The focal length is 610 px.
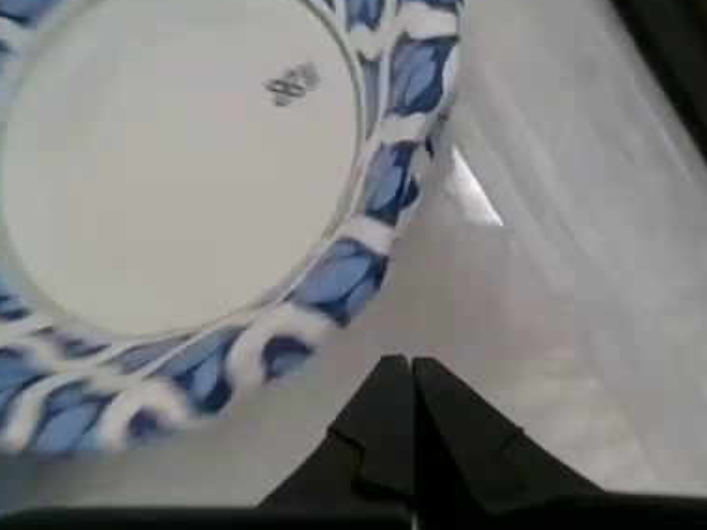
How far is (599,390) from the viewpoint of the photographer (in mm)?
215

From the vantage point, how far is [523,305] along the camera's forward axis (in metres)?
0.22

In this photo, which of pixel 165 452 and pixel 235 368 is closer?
pixel 235 368

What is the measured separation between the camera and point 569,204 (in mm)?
216

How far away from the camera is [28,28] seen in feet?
0.68

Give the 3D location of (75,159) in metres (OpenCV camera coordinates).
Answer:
(-0.100, -0.038, 0.213)

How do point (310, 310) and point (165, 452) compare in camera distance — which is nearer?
point (310, 310)

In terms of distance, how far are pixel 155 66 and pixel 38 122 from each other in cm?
4.6

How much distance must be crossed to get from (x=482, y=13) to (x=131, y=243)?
151mm

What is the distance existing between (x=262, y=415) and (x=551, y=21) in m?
0.18

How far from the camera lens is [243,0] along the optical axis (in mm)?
214

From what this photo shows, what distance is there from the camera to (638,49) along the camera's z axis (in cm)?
21.3

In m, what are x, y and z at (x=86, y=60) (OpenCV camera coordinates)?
(-0.097, -0.074, 0.218)

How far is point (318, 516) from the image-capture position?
3.4 centimetres

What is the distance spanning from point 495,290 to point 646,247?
2.14 inches

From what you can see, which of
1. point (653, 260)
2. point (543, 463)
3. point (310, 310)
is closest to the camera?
point (543, 463)

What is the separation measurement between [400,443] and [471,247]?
0.16 m

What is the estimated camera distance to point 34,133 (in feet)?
0.69

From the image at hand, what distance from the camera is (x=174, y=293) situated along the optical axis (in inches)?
7.50

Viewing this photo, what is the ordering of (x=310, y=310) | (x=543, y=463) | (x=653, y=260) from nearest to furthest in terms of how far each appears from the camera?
(x=543, y=463) < (x=310, y=310) < (x=653, y=260)

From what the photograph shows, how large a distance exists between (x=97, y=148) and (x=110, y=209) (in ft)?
0.08

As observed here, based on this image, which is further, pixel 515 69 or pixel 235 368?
pixel 515 69

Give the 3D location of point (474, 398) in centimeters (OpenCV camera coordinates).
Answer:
(1.7, 1.9, 8.5)
